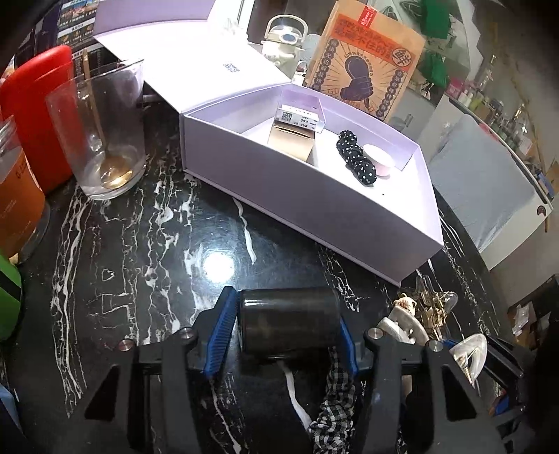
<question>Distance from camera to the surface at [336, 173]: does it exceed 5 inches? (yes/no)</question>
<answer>yes</answer>
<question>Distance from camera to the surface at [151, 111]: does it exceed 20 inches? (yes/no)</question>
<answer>no</answer>
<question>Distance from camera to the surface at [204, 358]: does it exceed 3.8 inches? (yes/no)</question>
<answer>no</answer>
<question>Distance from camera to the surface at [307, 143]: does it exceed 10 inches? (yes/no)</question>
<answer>no</answer>
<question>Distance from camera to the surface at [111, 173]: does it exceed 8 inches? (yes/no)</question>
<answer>no</answer>
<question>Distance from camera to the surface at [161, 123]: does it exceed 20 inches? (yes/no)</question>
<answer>no</answer>
